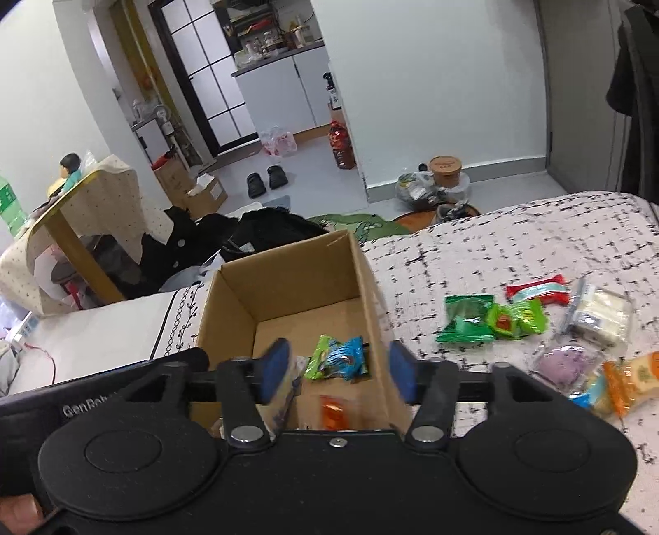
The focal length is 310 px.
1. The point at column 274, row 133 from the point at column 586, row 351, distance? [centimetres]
229.4 centimetres
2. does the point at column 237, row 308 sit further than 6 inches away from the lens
yep
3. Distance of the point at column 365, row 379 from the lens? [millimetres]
274 millimetres
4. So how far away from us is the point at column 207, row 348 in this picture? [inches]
9.9 inches
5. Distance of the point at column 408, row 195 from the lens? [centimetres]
116.4 centimetres
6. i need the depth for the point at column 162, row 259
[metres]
1.212 metres
